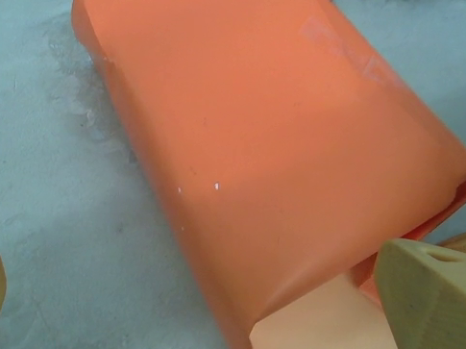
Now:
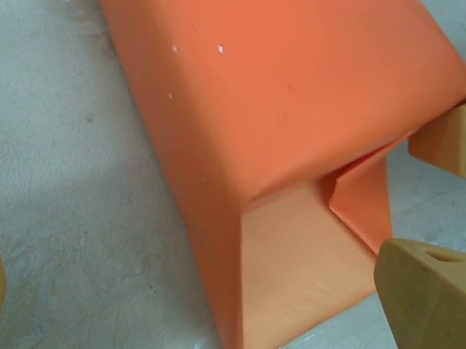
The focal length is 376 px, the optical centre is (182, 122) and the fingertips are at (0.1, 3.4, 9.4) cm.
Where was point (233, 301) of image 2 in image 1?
out of view
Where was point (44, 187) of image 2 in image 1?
[89, 298]
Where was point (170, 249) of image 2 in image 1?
[201, 341]
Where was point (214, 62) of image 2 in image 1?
[212, 199]
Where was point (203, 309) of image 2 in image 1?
out of view
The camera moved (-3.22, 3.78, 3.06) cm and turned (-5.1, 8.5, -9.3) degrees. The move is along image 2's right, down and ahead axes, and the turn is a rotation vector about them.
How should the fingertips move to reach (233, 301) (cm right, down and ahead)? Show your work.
In image 1: out of view, so can't triangulate
Depth by eye ≈ 14.8 cm
Right of the camera = (x − centre x) × depth / focal length = (233 − 182) × 14.8 / 376 = 2.0 cm
Down from the camera = (y − centre y) × depth / focal length = (301 − 122) × 14.8 / 376 = 7.0 cm
From the fingertips = (right, down, depth) − fingertips = (2.0, 7.0, 14.8) − (0.1, 3.4, 9.4) = (1.9, 3.6, 5.4) cm
Between the fingers? no
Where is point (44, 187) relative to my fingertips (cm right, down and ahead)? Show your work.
In image 1: (89, 298)
Lens distortion: small
Without the rotation = (89, 298) rotated by (5.1, -8.5, 9.3) degrees = (6, 245)
Shift in y = 245 − 187 = 58 px
Pixels from centre = 245 − 122 = 123 px
Depth = (focal length × move down − pixels from centre × move ahead) / shift = (376 × 3.78 − 123 × 3.06) / 58 = (1421.28 − 376.38) / 58 = 1044.9 / 58 = 18.0 cm
Right of the camera = (x − centre x) × depth / focal length = (44 − 182) × 18.0 / 376 = -6.6 cm
Down from the camera = (y − centre y) × depth / focal length = (187 − 122) × 18.0 / 376 = 3.1 cm
From the fingertips = (right, down, depth) − fingertips = (-6.6, 3.1, 18.0) − (0.1, 3.4, 9.4) = (-6.7, -0.3, 8.6) cm
Between the fingers? no
